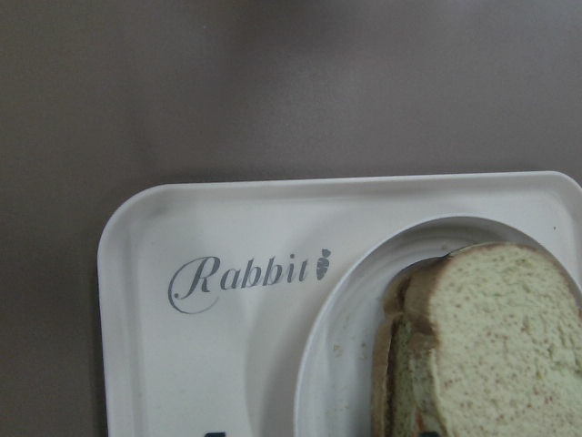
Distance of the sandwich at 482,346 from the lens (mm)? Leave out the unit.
206

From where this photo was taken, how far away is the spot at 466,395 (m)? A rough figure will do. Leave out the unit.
0.20

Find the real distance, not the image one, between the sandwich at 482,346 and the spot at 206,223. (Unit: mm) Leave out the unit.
150

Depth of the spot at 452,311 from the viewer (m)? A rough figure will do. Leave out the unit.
0.20

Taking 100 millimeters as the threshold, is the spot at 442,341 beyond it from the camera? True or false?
true

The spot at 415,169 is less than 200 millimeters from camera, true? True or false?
false

